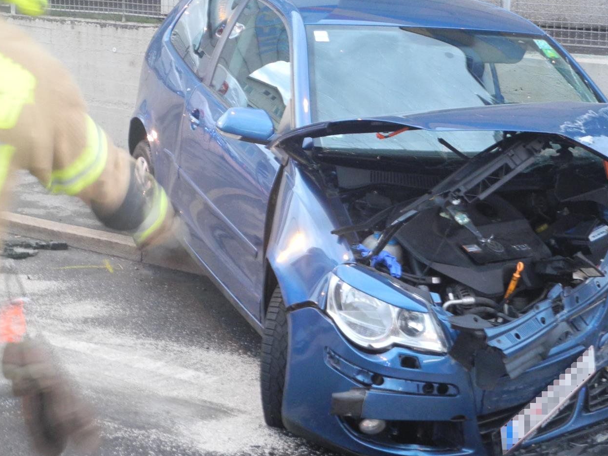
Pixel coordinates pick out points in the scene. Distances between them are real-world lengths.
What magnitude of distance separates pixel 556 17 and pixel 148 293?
3294 mm

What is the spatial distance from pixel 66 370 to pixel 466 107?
6.97 feet

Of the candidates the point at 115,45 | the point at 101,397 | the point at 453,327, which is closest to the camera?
the point at 453,327

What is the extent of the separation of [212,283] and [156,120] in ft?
3.19

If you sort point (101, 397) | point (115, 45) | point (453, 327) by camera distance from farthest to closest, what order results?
point (115, 45) → point (101, 397) → point (453, 327)

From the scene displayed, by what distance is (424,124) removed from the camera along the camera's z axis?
154 inches

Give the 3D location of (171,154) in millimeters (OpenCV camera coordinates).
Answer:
(-697, -388, 5767)

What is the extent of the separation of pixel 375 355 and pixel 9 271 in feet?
10.1

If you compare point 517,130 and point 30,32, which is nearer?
point 517,130

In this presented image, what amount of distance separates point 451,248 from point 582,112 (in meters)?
0.77

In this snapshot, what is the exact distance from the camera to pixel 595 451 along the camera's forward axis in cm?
428

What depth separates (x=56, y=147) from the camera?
226cm

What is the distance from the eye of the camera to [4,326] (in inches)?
101

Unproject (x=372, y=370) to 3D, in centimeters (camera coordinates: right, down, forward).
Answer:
(24, 50, 380)

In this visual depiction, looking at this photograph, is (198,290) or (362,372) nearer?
(362,372)

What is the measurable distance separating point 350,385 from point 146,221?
59.4 inches

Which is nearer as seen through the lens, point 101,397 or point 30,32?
point 101,397

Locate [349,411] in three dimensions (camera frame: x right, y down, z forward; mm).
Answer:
(160, 639, 3807)

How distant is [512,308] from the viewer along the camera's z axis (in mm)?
4069

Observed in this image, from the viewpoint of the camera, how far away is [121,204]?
2.45 meters

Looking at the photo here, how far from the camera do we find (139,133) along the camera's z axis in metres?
6.56

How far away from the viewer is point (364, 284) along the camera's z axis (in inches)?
151

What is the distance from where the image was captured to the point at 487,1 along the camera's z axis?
707 centimetres
